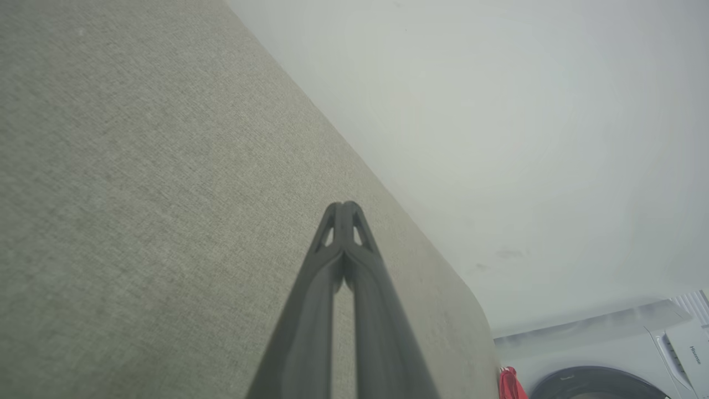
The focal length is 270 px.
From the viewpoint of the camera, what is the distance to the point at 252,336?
177 mm

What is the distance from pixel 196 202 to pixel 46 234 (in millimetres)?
76

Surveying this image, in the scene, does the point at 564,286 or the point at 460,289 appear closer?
the point at 460,289

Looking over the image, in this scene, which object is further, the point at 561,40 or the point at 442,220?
the point at 442,220

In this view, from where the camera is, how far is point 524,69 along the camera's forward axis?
0.539 metres

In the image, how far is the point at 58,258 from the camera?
0.120 meters

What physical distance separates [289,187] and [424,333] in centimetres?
25.5

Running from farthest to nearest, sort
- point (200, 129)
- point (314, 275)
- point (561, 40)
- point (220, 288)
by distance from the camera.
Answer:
point (561, 40) → point (200, 129) → point (220, 288) → point (314, 275)

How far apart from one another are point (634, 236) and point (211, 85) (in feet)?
3.656

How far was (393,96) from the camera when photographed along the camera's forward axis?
1.942 ft

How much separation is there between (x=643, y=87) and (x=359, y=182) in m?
0.646

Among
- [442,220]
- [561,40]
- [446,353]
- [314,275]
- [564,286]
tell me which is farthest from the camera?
[564,286]

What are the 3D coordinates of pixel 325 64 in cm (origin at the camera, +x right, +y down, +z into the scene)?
(-5.5, -25.8, 56.5)

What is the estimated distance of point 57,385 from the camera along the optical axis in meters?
0.104

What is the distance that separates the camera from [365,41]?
0.534 m

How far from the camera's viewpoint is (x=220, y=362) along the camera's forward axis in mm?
157

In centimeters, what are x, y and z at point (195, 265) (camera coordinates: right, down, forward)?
(-9.8, 4.8, 16.8)

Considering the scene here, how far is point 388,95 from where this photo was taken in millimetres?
591

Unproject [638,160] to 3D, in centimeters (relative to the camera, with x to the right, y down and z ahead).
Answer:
(69.7, -6.8, 63.1)

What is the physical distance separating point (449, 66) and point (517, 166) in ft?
1.016

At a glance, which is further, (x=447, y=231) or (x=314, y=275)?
(x=447, y=231)

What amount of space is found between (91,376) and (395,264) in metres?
0.312

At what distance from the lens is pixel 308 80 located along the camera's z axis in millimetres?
587
